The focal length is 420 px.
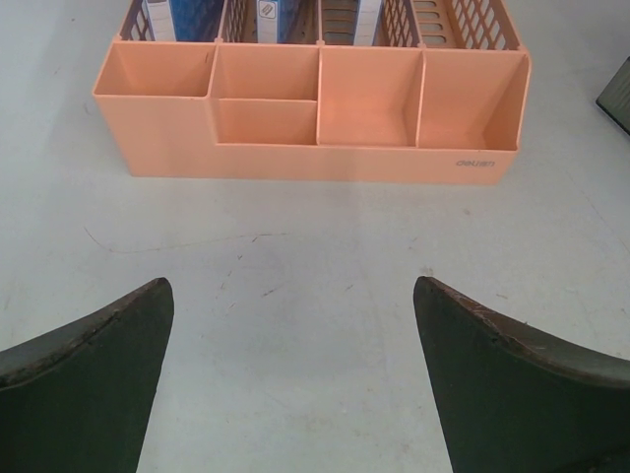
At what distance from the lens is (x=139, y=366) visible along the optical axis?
11.5 cm

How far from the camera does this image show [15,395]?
0.213 ft

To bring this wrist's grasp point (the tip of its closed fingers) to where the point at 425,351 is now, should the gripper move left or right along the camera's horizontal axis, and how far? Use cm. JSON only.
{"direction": "right", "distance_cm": 4.5}

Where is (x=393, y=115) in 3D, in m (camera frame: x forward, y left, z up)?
(0.371, -0.067, 0.105)

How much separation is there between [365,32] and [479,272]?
21.1 cm

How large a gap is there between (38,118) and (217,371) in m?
0.31

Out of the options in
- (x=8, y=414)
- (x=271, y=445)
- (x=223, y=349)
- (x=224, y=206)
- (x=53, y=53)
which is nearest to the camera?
(x=8, y=414)

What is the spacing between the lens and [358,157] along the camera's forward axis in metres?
0.34

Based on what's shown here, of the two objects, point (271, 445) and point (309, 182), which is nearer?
point (271, 445)

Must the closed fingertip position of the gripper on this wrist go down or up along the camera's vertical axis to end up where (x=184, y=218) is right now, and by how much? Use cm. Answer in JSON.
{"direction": "up", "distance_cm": 3.3}

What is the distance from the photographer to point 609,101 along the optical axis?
420mm

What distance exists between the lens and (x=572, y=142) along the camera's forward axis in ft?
1.35

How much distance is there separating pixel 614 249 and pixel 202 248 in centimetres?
33.1

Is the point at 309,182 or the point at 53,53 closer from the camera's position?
the point at 309,182

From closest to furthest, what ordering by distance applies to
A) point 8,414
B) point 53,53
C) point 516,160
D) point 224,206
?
point 8,414, point 224,206, point 516,160, point 53,53

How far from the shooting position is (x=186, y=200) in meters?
0.35

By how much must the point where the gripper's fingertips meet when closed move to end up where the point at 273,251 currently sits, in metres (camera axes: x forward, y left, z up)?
(0.183, 0.025, 0.006)

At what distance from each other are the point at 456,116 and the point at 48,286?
0.37 m

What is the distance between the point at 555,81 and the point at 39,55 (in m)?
0.56

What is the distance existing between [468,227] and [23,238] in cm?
36.0

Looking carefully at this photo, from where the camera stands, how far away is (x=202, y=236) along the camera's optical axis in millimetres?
335

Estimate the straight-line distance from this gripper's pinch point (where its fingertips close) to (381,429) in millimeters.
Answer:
165

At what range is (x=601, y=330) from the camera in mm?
313

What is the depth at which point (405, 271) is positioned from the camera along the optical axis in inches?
12.94

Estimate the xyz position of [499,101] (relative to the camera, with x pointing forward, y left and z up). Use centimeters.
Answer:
(37.4, -16.0, 11.7)

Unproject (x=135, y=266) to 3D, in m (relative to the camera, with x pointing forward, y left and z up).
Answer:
(0.318, 0.138, -0.023)

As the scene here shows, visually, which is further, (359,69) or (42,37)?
(42,37)
